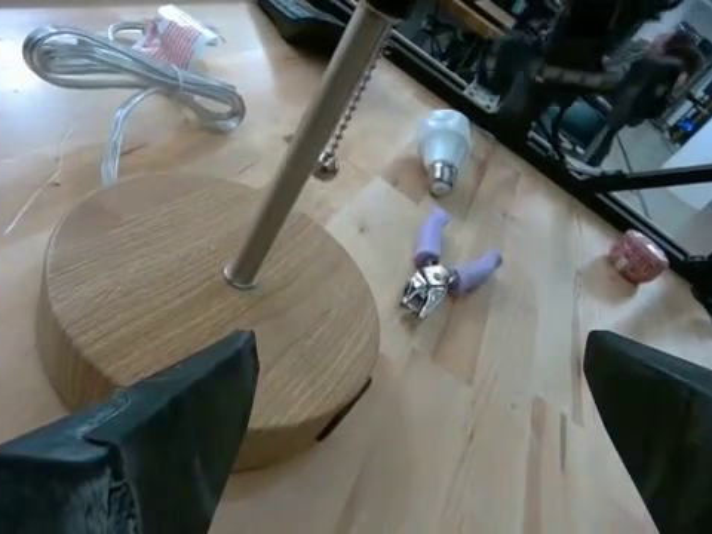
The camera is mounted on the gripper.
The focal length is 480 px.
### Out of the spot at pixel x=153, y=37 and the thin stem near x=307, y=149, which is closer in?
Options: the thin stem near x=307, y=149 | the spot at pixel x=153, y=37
the thin stem near x=307, y=149

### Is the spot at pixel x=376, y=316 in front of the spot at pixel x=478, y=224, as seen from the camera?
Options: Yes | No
Yes

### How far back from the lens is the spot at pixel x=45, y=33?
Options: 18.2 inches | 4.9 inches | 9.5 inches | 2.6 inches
9.5 inches

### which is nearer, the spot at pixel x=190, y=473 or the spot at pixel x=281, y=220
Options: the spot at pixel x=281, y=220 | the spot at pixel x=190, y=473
the spot at pixel x=190, y=473

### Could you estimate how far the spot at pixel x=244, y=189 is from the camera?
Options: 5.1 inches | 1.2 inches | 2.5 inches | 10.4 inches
10.4 inches

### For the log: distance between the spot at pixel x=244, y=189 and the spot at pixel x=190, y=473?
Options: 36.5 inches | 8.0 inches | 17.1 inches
8.0 inches

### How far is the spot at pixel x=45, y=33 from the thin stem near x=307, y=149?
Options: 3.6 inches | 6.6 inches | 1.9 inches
6.6 inches

